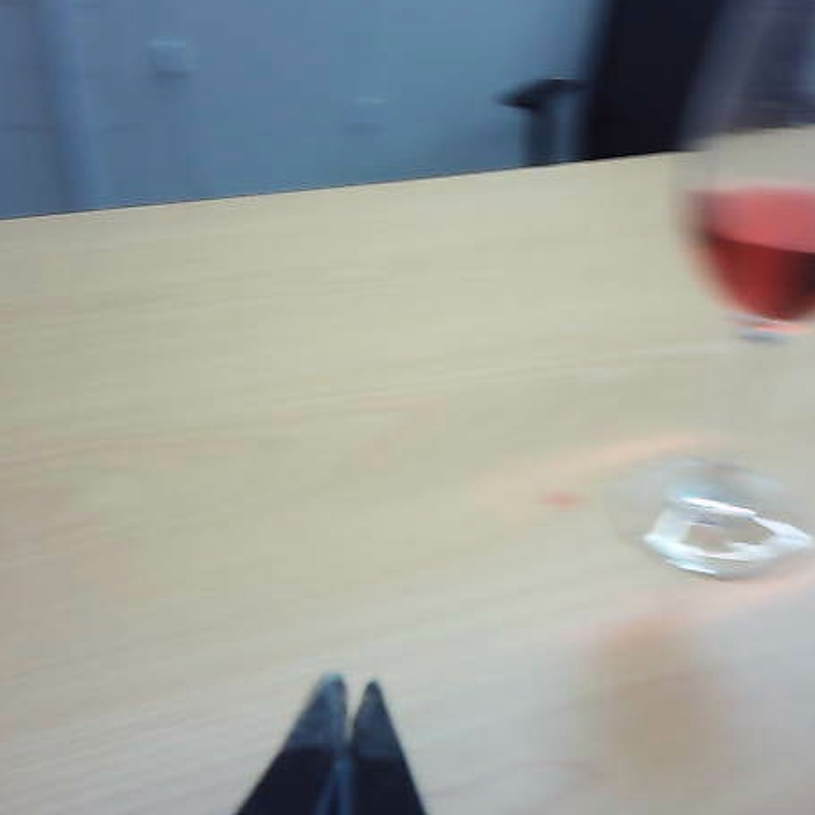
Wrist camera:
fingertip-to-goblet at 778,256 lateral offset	right: 113mm
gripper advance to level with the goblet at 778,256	175mm
